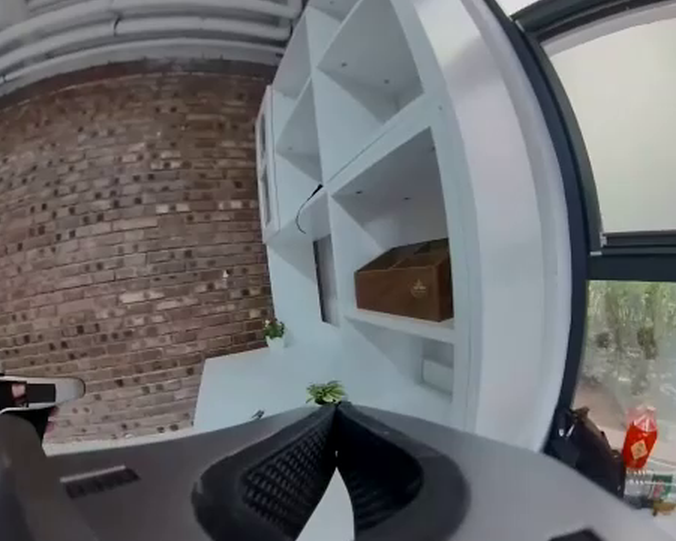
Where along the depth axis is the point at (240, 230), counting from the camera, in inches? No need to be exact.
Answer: It's 44 in away.
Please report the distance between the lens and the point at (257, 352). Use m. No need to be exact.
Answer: 0.95 m.
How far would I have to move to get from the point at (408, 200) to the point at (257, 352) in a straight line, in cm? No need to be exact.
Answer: They're about 88 cm apart.
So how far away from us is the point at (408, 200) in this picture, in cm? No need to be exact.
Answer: I'd estimate 50 cm.
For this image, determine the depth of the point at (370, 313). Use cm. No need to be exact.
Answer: It's 36 cm away.
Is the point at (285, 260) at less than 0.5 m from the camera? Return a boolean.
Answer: false
